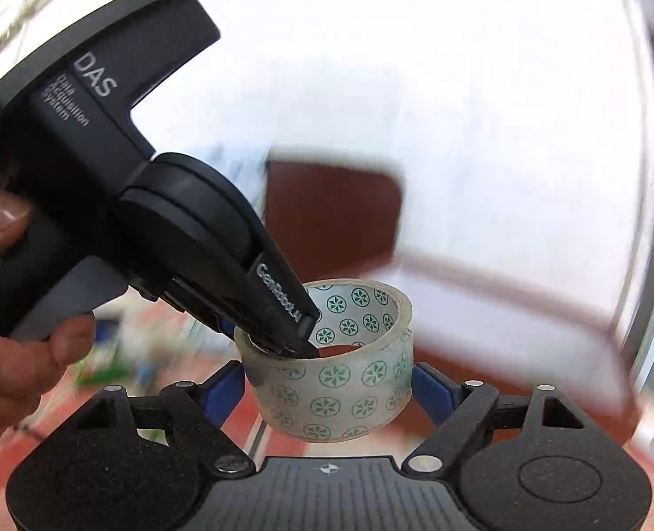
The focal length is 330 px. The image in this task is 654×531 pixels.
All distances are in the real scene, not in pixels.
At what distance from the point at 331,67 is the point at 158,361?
0.494 meters

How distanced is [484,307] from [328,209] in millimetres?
268

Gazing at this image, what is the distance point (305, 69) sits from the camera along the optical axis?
47.9 centimetres

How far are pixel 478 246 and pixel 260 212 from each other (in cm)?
35.6

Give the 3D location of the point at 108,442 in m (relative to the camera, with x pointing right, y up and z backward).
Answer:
(-0.048, -0.037, -0.052)

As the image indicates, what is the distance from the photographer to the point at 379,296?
0.489ft

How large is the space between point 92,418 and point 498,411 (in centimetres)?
11.1

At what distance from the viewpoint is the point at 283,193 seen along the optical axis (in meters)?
0.505

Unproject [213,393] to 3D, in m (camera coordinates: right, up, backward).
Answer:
(-0.037, -0.042, -0.098)

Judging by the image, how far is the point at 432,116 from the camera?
0.468 metres

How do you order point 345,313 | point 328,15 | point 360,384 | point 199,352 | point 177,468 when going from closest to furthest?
point 177,468
point 360,384
point 345,313
point 199,352
point 328,15

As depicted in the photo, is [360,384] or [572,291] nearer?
[360,384]

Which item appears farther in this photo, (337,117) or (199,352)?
(337,117)

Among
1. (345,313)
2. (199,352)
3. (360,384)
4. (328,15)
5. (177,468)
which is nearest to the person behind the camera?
(177,468)

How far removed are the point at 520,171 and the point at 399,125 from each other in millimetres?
215

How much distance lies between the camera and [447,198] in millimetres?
491

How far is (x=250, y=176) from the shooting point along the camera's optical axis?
50.8 centimetres

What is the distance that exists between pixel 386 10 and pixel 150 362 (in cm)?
62.5

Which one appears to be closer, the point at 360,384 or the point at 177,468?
the point at 177,468

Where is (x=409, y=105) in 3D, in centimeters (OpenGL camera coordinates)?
(12.9, 25.6, -46.9)

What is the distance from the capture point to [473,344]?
29.2cm

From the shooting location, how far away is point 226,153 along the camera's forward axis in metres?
0.516

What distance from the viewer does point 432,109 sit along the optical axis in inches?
18.31
